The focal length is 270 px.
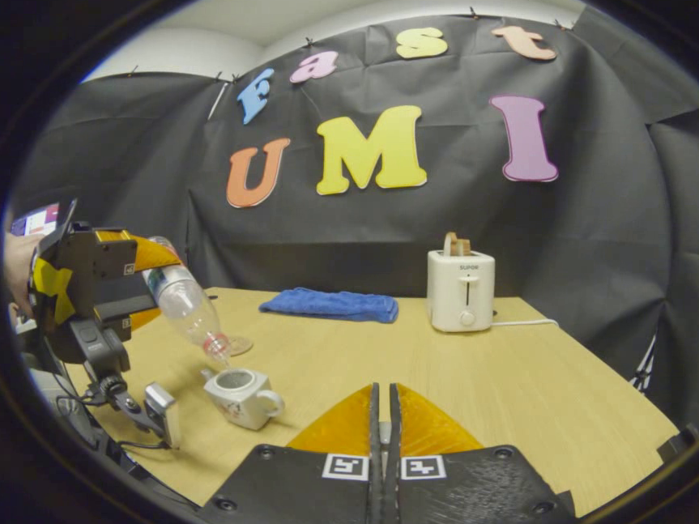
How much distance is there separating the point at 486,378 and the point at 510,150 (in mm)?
605

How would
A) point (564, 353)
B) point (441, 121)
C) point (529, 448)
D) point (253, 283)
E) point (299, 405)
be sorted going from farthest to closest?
point (253, 283)
point (441, 121)
point (564, 353)
point (299, 405)
point (529, 448)

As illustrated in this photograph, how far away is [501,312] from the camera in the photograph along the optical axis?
0.527 m

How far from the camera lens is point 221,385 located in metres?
0.219

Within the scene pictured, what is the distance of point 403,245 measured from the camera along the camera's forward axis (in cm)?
70.0

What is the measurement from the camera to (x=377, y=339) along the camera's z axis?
1.530 ft

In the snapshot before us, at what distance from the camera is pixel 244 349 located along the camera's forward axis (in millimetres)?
422

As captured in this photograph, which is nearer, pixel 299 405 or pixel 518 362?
pixel 299 405

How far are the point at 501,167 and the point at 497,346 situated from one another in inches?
19.50

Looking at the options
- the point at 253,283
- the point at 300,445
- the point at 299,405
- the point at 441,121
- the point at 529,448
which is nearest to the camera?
the point at 300,445

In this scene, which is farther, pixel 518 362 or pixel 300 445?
pixel 518 362

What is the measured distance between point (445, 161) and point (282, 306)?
619mm

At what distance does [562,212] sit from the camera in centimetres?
47.9

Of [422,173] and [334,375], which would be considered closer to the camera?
[334,375]

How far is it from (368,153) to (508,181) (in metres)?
0.420

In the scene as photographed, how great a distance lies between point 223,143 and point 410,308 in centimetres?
119.1

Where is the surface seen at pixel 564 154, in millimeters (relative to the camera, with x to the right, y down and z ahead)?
(537, -336, 435)

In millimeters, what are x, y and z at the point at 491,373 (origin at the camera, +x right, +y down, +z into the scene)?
(194, 179, 289)

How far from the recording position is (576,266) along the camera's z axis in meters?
0.478

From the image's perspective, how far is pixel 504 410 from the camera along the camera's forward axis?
8.02 inches

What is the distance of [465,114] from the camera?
567 millimetres

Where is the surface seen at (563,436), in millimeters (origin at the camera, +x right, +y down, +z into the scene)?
(201, 196, 125)

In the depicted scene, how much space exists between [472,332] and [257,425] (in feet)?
1.388
